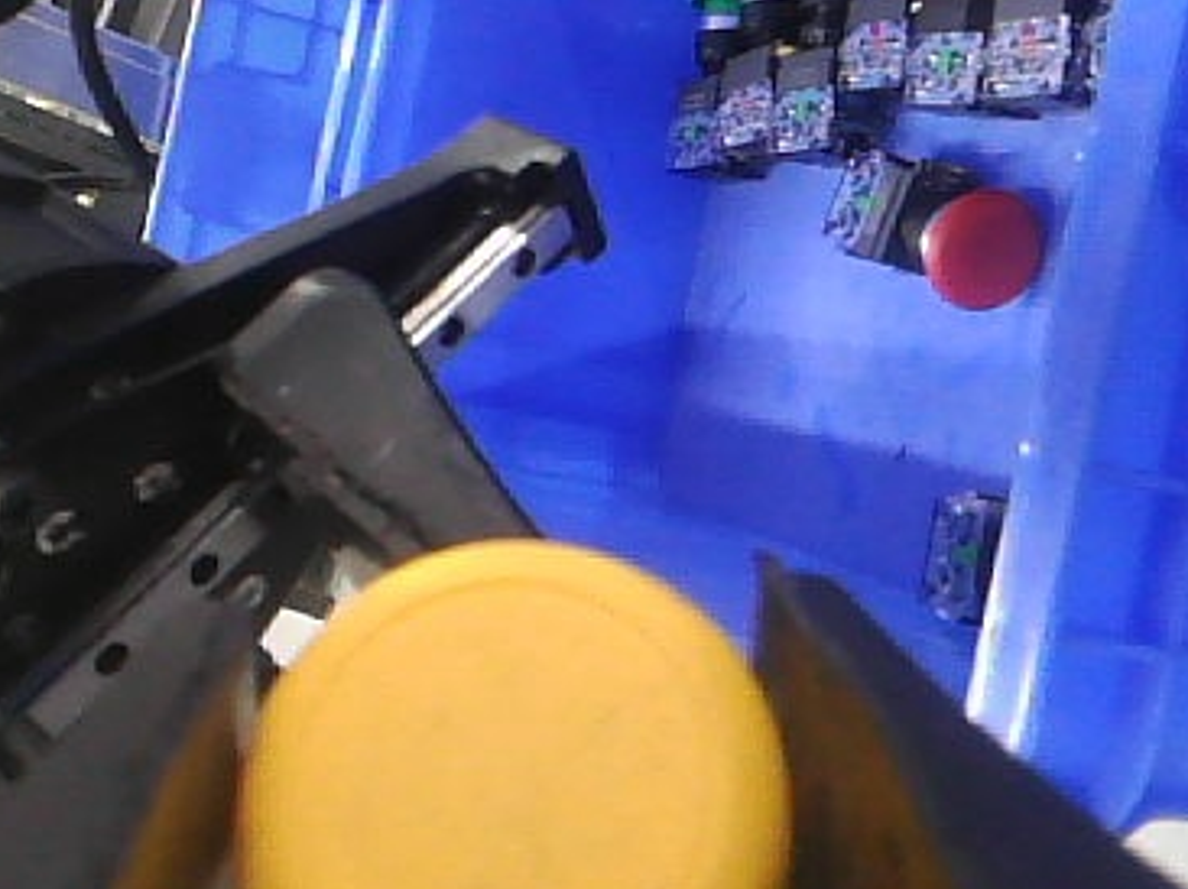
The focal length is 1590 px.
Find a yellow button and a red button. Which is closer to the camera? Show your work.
Yellow button: at (517, 796), depth ≈ 9.6 cm
Red button: at (985, 241), depth ≈ 48.7 cm
Comparison: 9.6 < 48.7
Closer: yellow button
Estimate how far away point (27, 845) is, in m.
0.081
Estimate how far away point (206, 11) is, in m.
1.028
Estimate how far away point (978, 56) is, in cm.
50.0
